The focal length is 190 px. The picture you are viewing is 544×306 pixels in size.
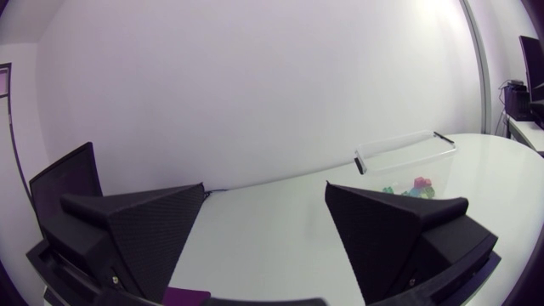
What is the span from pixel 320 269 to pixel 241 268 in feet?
0.641

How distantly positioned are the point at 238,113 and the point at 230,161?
0.225 meters

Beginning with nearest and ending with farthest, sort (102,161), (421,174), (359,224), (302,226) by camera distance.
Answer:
1. (359,224)
2. (421,174)
3. (302,226)
4. (102,161)

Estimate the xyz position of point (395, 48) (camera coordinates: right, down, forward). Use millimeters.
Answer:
(614, -419, 674)

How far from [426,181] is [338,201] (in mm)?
459

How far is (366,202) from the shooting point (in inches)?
2.53

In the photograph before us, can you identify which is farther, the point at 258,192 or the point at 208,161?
the point at 208,161

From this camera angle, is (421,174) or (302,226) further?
(302,226)

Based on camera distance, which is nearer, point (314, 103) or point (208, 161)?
point (314, 103)

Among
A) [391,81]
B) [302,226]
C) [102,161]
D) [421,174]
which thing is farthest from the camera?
[102,161]

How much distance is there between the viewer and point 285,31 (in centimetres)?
70.2

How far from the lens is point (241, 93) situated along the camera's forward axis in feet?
2.567

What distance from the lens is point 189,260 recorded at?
1.507 ft

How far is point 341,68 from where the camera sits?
28.58 inches

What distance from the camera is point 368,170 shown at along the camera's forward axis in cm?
38.5

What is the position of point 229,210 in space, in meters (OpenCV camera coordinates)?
(-0.134, 0.282, 0.712)

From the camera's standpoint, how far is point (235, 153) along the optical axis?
0.853 metres

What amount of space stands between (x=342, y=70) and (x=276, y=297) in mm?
808

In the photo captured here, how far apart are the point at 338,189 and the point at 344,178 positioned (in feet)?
2.251

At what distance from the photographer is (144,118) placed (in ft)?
2.754

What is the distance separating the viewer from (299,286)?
31.8 centimetres

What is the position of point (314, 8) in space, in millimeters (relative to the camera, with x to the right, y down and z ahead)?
(216, -552, 665)

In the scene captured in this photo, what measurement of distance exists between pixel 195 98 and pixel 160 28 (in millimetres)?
412
